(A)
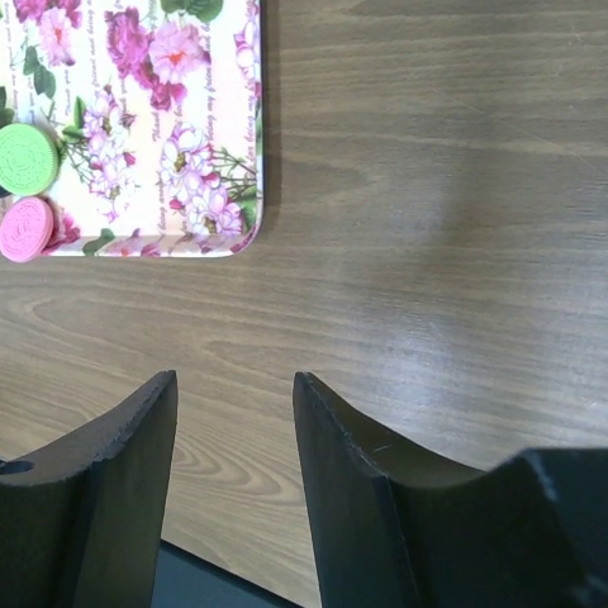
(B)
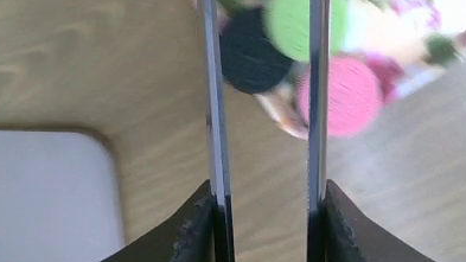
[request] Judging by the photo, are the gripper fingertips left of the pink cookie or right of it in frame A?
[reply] Right.
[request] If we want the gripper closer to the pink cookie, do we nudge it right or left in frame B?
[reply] Right.
